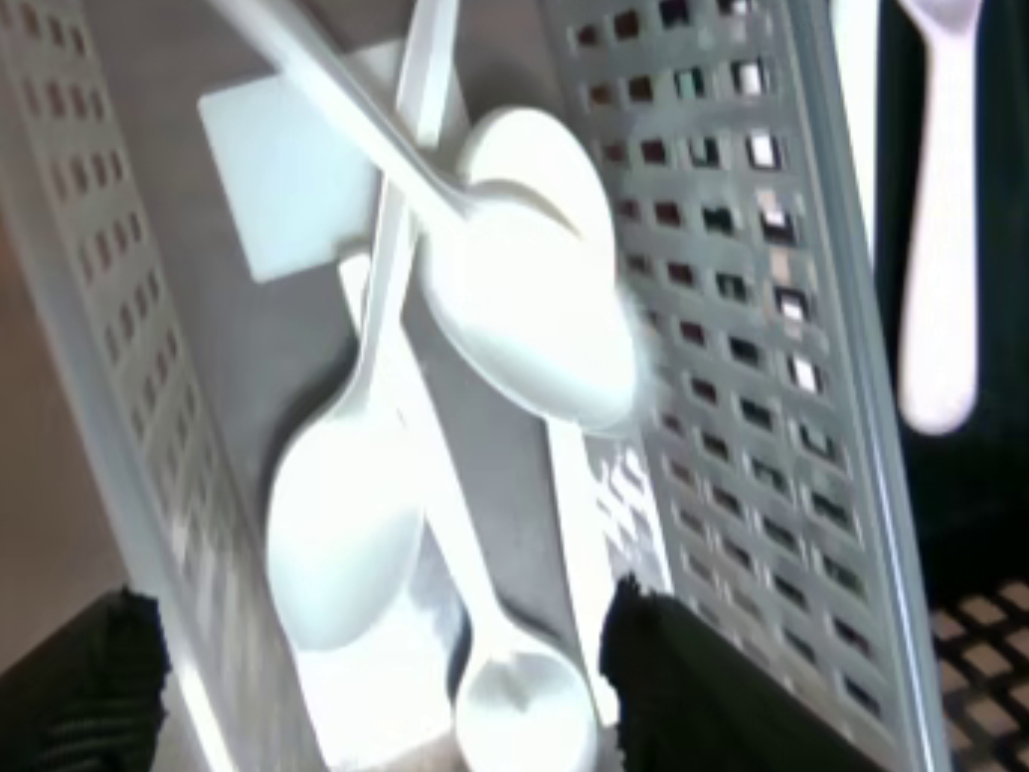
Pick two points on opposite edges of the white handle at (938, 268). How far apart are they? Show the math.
Real size: about 10.0 cm
Opposite edges: (938, 49), (938, 433)
Apparent size = 433 - 49 = 384 px
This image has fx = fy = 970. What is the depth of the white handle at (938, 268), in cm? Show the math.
Distance = focal length * real size / apparent size = 970 * 10.0 / 384 = 25.3 cm
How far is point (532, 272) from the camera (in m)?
0.220
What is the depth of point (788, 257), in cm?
16.9
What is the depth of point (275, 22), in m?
0.214
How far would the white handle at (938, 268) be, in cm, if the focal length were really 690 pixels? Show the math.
Distance = focal length * real size / apparent size = 690 * 10.0 / 384 = 18.0 cm
